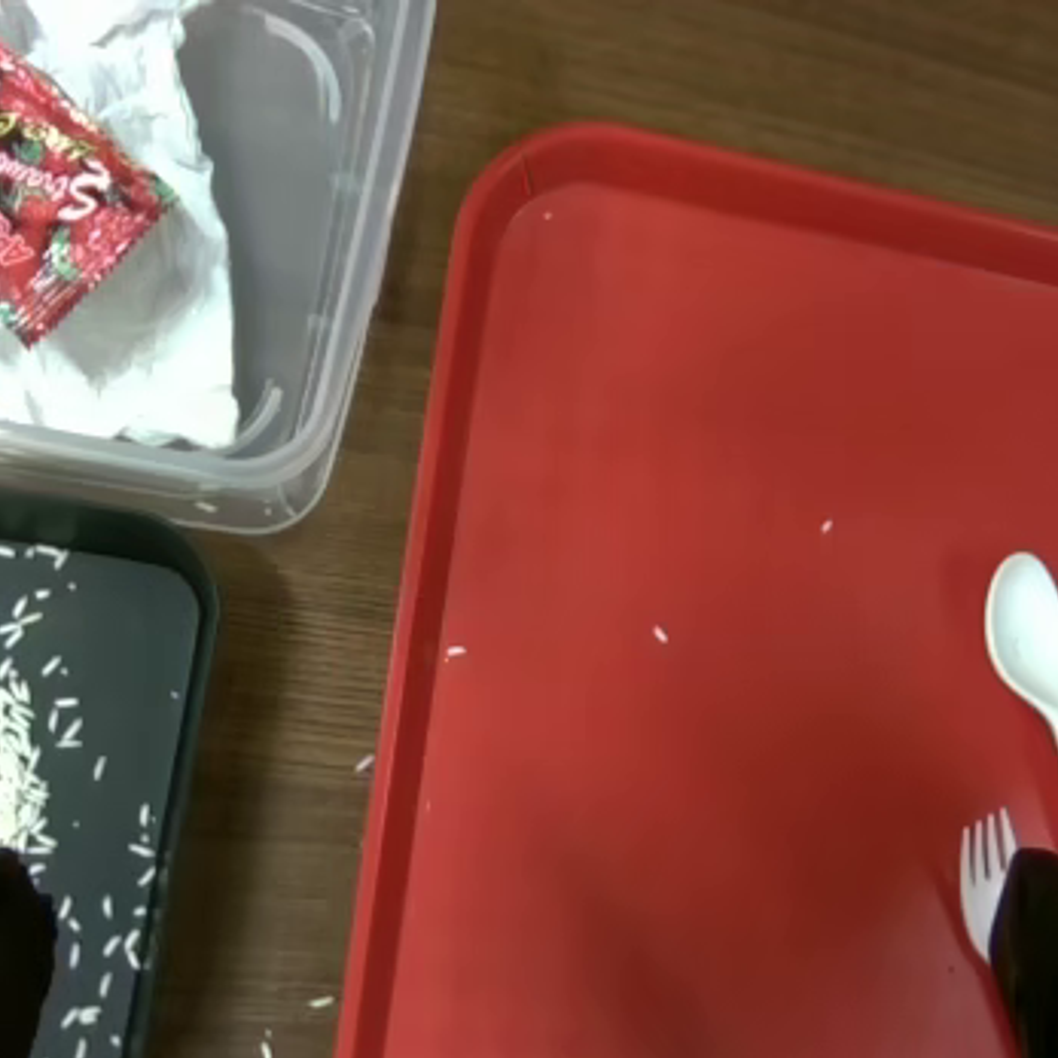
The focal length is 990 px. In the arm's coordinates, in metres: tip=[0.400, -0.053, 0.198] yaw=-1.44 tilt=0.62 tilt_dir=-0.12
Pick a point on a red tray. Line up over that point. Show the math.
Red tray: at (769, 352)
Spot straight below the gripper: (396, 762)
Gap right in the picture ≈ 0.122 m
Gap up in the picture ≈ 0.135 m
Picture right, in the arm's axes = (cos(yaw), sin(yaw)) = (cos(-1.44), sin(-1.44)) = (0.130, -0.991)
Picture up, in the arm's axes = (-sin(yaw), cos(yaw)) = (0.991, 0.130)
Move = gap right × picture right + gap up × picture up = 0.122 × (0.130, -0.991) + 0.135 × (0.991, 0.130) = (0.150, -0.103) m
Goal = tip + move = (0.400, -0.053) + (0.150, -0.103) = (0.550, -0.156) m
Distance to move = √(0.150² + (-0.103)²) = 0.182 m
Already lined up (within 0.02 m)? 0.182 ≥ 0.02, so no
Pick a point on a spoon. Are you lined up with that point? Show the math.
Spoon: at (1025, 620)
Spot straight below the gripper: (396, 762)
Gap right in the picture ≈ 0.208 m
Gap up in the picture ≈ 0.046 m
Picture right, in the arm's axes = (cos(yaw), sin(yaw)) = (cos(-1.44), sin(-1.44)) = (0.130, -0.991)
Picture up, in the arm's axes = (-sin(yaw), cos(yaw)) = (0.991, 0.130)
Move = gap right × picture right + gap up × picture up = 0.208 × (0.130, -0.991) + 0.046 × (0.991, 0.130) = (0.073, -0.200) m
Goal = tip + move = (0.400, -0.053) + (0.073, -0.200) = (0.473, -0.253) m
Distance to move = √(0.073² + (-0.200)²) = 0.213 m
Lined up (within 0.02 m)? 0.213 ≥ 0.02, so no
